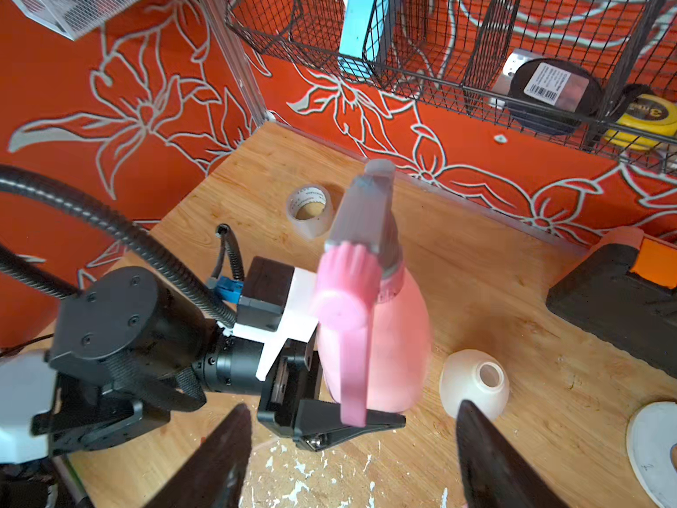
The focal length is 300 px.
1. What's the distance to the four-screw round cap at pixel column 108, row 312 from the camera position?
7.3 inches
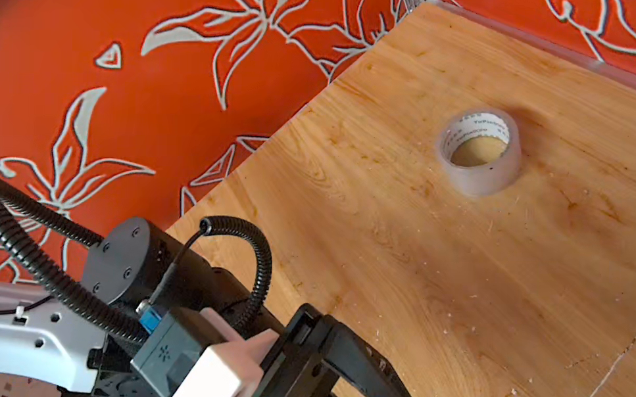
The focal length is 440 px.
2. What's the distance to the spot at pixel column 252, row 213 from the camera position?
27.8 inches
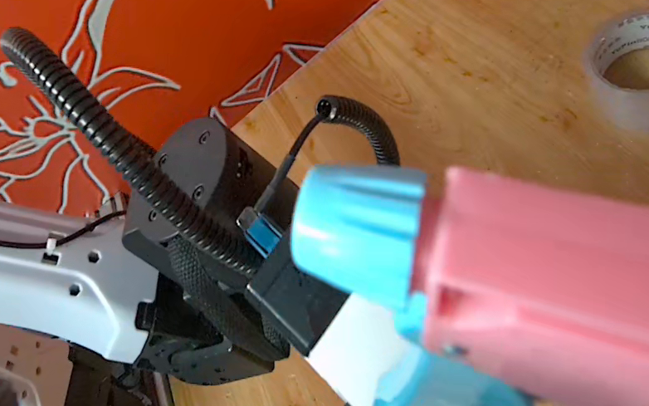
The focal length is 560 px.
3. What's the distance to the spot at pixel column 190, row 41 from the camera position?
27.7 inches
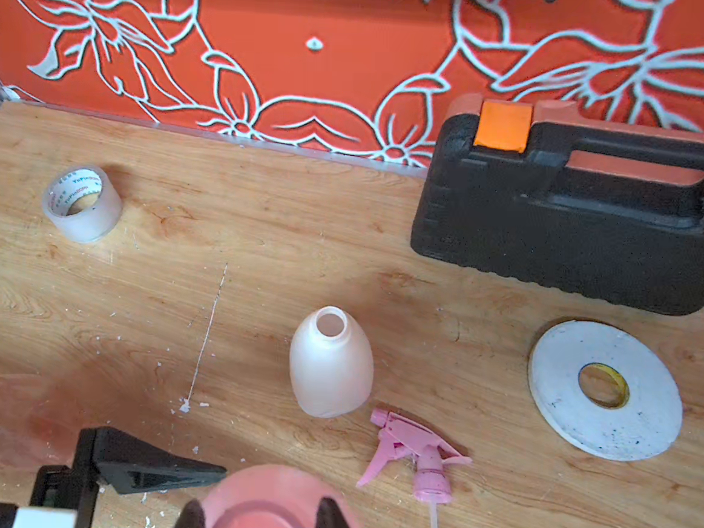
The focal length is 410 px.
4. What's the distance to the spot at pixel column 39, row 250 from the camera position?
19.2 inches
